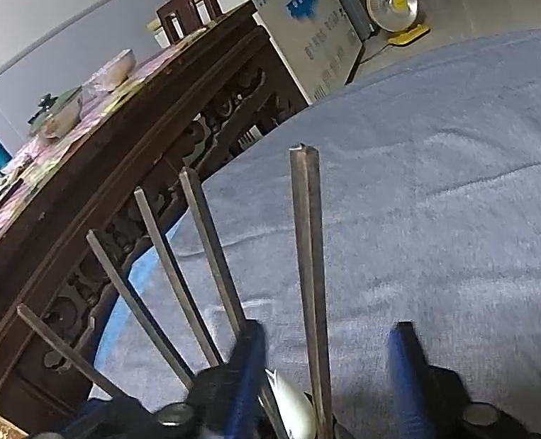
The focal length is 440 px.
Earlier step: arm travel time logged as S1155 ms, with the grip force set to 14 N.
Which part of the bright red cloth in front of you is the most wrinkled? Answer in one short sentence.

The cloth in front of me isn't bright red; it is a greyish blue.

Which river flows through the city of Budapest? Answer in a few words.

The Danube

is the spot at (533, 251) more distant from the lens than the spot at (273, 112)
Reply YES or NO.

NO

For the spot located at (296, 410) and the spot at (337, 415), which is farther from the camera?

The spot at (337, 415)

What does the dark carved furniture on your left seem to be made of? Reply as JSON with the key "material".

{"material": "wood"}

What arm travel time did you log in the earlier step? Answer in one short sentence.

The arm travel time I logged was S1155 ms.

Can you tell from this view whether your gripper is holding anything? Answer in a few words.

Not clearly; the fingers are blurry

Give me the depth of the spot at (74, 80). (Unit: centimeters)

About 160.2 cm

